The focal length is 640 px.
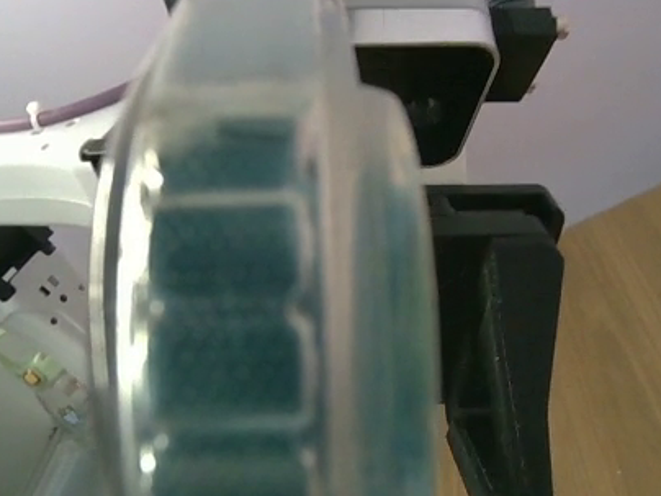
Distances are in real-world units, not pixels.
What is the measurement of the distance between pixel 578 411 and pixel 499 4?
43.9 cm

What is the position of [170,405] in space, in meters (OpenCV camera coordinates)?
(-0.013, 0.013, 0.051)

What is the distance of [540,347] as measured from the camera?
15.1 cm

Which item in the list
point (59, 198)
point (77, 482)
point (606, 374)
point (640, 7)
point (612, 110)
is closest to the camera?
point (59, 198)

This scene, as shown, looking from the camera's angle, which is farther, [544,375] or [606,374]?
[606,374]

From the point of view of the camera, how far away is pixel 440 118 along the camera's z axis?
146mm

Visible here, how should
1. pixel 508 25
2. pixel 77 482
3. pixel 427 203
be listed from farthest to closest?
pixel 77 482
pixel 427 203
pixel 508 25

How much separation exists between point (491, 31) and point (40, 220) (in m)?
0.300

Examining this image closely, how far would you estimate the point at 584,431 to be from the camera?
0.501m

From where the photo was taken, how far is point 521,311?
0.508 feet

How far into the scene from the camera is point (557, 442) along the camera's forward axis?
50.7 cm

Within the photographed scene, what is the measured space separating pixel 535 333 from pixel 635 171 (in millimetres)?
639

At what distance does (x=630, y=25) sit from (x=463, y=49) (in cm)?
60.5

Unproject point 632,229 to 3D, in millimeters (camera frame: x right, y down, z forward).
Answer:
(293, -17, 642)

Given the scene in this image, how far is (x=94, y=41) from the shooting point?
2.192ft

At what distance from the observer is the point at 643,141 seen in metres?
0.699

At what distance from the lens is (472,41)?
125 millimetres

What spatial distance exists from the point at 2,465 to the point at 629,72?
112.2cm

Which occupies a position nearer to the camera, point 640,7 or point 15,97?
point 640,7

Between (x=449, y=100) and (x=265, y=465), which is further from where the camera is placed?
(x=449, y=100)

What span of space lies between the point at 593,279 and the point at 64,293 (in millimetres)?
472

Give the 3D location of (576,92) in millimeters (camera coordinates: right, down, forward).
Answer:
(252, -160, 676)

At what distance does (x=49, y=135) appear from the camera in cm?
33.1
